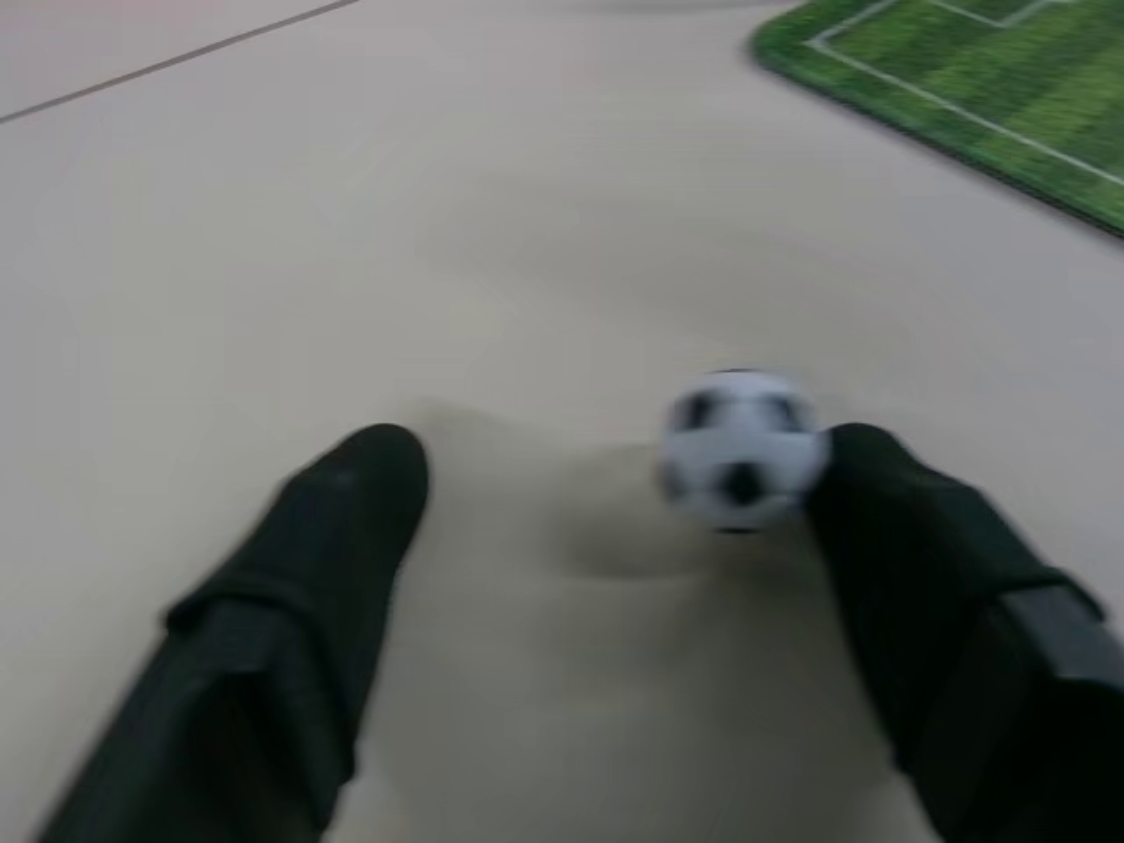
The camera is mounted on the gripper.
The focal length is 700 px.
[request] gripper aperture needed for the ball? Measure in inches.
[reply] 0.8 inches.
